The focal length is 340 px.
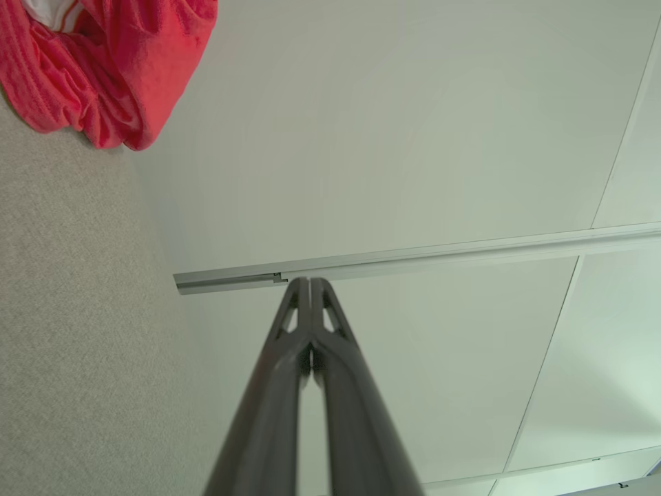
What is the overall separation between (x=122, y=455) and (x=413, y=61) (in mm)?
708

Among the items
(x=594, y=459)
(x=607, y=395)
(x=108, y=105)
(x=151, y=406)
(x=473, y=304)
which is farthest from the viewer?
(x=594, y=459)

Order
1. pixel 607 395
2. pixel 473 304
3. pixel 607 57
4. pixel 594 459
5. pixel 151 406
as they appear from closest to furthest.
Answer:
pixel 151 406, pixel 607 57, pixel 473 304, pixel 607 395, pixel 594 459

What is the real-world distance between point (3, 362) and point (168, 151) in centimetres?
55.4

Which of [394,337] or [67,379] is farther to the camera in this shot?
[394,337]

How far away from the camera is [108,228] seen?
288 millimetres

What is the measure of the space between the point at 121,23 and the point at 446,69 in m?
0.587

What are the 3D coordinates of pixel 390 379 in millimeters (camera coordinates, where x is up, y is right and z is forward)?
(-397, 184, 1011)

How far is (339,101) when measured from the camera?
2.123ft

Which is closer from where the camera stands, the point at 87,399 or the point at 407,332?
the point at 87,399

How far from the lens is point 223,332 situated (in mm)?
866

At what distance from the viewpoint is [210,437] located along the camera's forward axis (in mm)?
483

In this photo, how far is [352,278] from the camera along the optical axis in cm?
83.6

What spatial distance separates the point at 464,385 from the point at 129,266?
106.0cm

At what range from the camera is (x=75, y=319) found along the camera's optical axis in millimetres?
224

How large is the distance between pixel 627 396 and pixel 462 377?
2.349 ft

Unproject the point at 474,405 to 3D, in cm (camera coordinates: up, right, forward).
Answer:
(-52.8, 48.5, 111.8)

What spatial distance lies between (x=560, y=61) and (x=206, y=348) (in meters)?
1.014

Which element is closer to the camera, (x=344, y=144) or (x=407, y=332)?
(x=344, y=144)

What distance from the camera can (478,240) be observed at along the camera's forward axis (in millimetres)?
824

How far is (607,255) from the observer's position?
89.4 cm

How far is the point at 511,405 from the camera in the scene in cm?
114.5

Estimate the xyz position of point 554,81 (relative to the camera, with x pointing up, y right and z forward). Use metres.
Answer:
(0.325, 0.438, 0.672)
